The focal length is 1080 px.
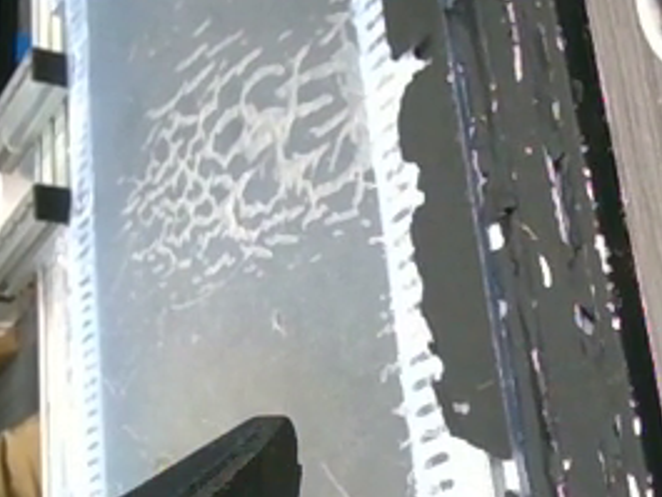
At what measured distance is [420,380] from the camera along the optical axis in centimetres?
45.2

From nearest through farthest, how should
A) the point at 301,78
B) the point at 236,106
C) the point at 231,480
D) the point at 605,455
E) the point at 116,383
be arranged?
the point at 231,480 → the point at 605,455 → the point at 301,78 → the point at 236,106 → the point at 116,383

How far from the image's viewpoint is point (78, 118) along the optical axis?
0.869m

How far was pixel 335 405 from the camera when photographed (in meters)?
0.507

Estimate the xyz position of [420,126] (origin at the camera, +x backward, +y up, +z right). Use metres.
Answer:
(-0.474, 0.053, 0.040)

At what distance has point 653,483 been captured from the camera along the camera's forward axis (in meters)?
0.339

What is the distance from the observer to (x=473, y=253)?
43.2 cm

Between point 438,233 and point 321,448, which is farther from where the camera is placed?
point 321,448

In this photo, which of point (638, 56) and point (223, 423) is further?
point (223, 423)

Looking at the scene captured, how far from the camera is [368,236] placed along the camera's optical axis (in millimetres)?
499

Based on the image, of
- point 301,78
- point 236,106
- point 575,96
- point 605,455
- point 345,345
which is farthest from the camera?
point 236,106

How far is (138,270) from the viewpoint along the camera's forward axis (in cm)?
73.0

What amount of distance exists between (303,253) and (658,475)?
0.250 m

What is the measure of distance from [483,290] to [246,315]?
0.199 m

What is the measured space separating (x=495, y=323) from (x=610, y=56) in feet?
0.359

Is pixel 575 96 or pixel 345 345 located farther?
pixel 345 345

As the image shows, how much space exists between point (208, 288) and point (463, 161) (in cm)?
23.6

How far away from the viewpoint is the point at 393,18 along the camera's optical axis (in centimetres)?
50.4

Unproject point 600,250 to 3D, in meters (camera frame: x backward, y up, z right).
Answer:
(-0.373, -0.001, 0.095)

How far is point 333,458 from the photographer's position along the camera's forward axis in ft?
1.646

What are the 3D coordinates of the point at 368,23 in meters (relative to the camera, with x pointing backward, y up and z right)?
(-0.521, 0.105, 0.020)

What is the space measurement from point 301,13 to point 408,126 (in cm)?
12.9

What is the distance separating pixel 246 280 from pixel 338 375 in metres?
0.111
